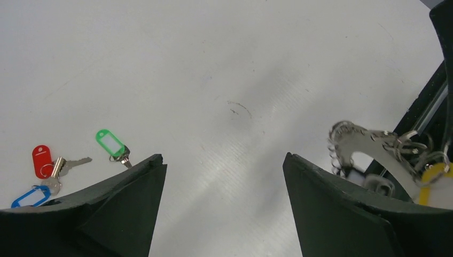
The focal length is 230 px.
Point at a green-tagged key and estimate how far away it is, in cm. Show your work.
Pixel: (107, 140)
Opposite edges: (98, 132), (122, 154)
Span in pixels = √((122 − 98)² + (154 − 132)²) = 33 px
Physical span ≈ 5.0 cm
Distance = focal length × physical span ÷ span in pixels = 230 × 5.0 ÷ 33 = 34.8 cm
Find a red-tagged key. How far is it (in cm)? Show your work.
Pixel: (43, 163)
Opposite edges: (40, 145), (45, 178)
Span in pixels = √((45 − 40)² + (178 − 145)²) = 33 px
Physical span ≈ 4.7 cm
Distance = focal length × physical span ÷ span in pixels = 230 × 4.7 ÷ 33 = 32.8 cm
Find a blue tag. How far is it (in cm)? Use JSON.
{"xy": [43, 188], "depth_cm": 31.0}
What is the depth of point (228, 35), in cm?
41.9
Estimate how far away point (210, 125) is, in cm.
37.4
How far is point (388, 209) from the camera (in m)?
0.061
